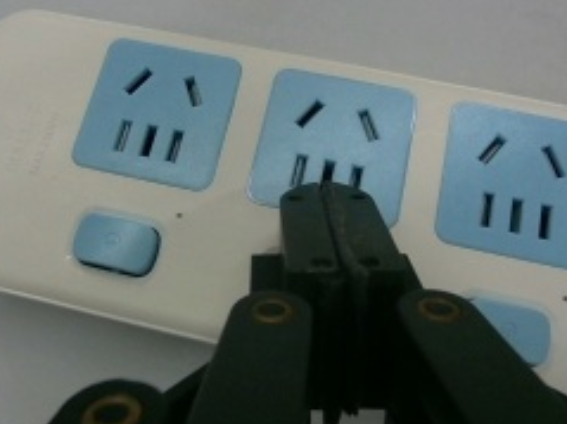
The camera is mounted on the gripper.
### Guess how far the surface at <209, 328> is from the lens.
111 millimeters

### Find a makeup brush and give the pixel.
I don't see the makeup brush anywhere in the frame.

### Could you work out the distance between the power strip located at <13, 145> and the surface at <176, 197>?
42 millimeters

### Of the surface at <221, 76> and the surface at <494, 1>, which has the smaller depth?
the surface at <221, 76>

